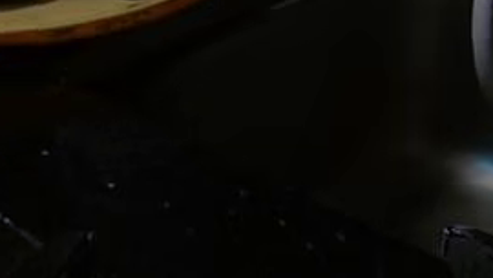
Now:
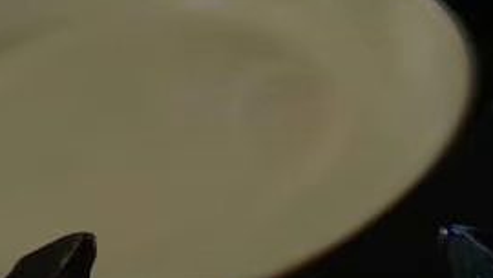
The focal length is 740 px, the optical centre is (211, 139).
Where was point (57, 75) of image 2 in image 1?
out of view
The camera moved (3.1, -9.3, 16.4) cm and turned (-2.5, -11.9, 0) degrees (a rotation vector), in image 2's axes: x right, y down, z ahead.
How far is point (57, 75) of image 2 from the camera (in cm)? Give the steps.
In image 1: out of view, so can't triangulate
Estimated depth ≈ 26.9 cm
